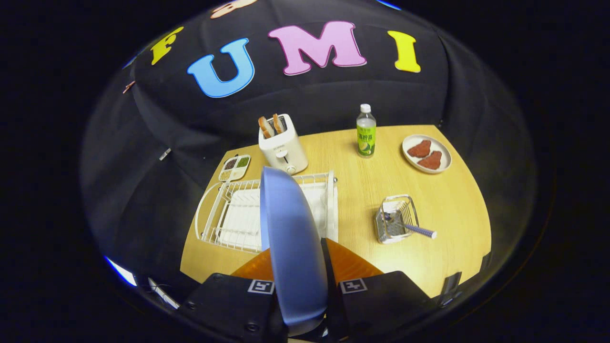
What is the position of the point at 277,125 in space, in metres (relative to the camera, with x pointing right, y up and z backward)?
(-0.106, 0.197, -0.480)

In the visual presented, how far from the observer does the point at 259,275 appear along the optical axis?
7.7 cm

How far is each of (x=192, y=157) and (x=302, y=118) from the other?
0.76 meters

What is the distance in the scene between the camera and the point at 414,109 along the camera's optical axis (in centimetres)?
62.5

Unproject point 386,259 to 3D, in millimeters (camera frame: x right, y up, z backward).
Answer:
(188, -229, -295)

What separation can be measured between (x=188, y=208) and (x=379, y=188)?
1.10 m

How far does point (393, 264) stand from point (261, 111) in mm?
834

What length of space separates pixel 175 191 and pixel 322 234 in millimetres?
939

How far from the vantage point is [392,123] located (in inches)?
28.10

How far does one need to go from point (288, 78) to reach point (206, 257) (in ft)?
2.83

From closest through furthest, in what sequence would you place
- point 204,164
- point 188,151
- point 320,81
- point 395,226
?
point 395,226, point 320,81, point 188,151, point 204,164

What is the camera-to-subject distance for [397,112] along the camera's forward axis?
0.65 m

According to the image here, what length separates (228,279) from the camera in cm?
6.2

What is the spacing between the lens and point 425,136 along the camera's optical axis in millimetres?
490

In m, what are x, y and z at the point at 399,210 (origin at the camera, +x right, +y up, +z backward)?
(0.233, -0.098, -0.347)

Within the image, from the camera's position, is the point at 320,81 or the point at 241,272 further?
the point at 320,81

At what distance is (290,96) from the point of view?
0.60 m

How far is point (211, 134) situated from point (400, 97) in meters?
1.05

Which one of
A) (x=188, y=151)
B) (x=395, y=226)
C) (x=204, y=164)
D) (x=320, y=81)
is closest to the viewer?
(x=395, y=226)

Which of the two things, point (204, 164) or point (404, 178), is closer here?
point (404, 178)

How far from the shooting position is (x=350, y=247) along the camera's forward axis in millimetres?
352

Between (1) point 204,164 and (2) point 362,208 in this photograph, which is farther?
(1) point 204,164

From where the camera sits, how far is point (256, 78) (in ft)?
1.68
